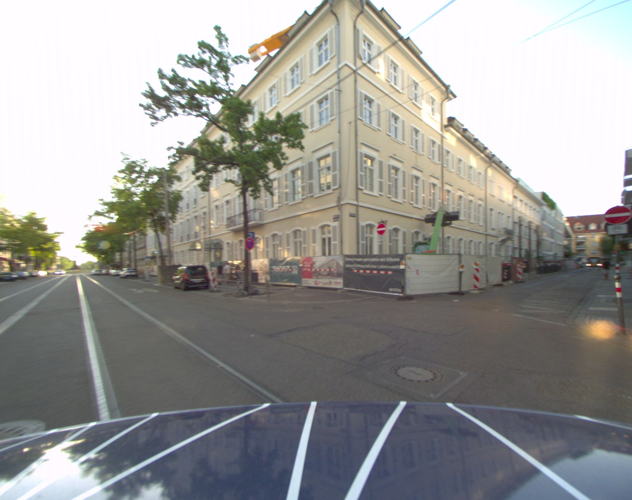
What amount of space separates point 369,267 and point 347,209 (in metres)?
3.72

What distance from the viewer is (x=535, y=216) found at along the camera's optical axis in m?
49.6

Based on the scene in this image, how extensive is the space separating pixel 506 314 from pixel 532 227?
5036cm

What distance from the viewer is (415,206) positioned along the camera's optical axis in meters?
19.3

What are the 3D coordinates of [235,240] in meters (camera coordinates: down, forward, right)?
(-0.83, 24.51, -7.42)

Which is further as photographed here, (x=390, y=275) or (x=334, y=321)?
(x=390, y=275)

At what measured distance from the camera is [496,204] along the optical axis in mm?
32784

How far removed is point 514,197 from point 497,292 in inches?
1296

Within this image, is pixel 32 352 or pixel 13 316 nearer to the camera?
pixel 32 352

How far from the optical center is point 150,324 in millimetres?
7804

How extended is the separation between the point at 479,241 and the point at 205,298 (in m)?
27.6

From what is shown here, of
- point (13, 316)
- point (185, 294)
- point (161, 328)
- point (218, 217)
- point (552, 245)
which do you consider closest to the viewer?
point (161, 328)

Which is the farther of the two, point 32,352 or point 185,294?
point 185,294

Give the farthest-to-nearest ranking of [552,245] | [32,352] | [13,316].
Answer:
[552,245], [13,316], [32,352]

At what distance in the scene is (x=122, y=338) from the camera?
625 centimetres

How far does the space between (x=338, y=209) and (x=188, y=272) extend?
36.7 ft

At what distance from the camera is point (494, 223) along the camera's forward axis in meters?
32.7

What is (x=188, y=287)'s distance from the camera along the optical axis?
17.9 m

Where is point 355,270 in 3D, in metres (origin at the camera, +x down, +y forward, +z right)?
(1.03, 13.16, 1.94)

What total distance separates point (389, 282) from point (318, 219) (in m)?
5.43

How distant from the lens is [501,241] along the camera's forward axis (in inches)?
1331

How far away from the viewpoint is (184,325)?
24.5 ft

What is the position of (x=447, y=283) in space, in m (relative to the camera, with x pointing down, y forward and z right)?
(1.55, 12.11, 6.03)
